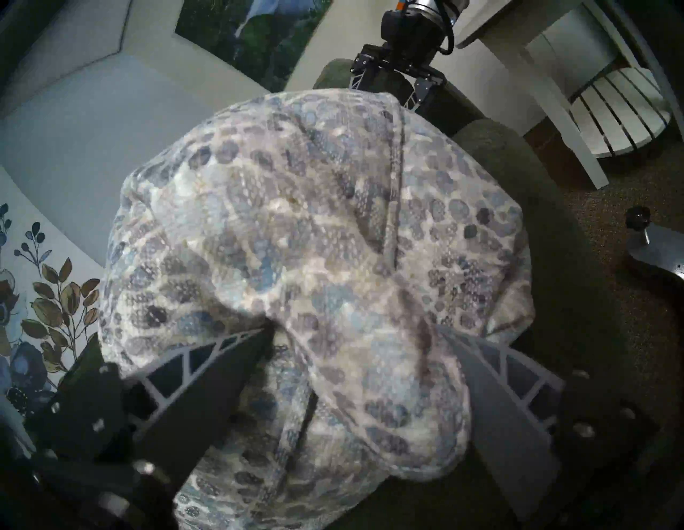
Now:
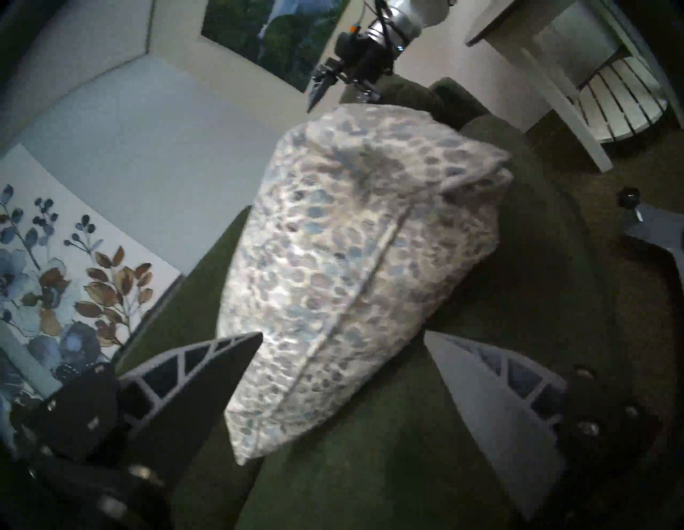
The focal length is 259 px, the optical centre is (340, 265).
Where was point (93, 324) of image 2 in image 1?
[39, 346]
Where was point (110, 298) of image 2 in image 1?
[56, 317]
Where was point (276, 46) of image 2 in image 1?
[252, 47]
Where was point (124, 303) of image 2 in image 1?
[70, 324]
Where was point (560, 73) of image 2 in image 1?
[552, 83]
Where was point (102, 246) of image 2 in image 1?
[49, 258]
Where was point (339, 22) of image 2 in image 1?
[321, 23]
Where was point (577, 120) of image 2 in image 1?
[573, 131]
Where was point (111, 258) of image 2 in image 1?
[58, 272]
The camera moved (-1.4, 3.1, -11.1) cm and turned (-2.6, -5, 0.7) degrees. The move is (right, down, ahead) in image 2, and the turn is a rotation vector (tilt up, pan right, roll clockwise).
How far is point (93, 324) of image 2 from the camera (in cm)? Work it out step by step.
Same point in image 1: (39, 346)
Lens distortion: too large to triangulate
Depth by eye ≈ 78.5 cm
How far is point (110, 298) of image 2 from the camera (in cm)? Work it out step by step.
Same point in image 1: (56, 317)
Lens distortion: too large to triangulate
Depth by eye ≈ 85.1 cm
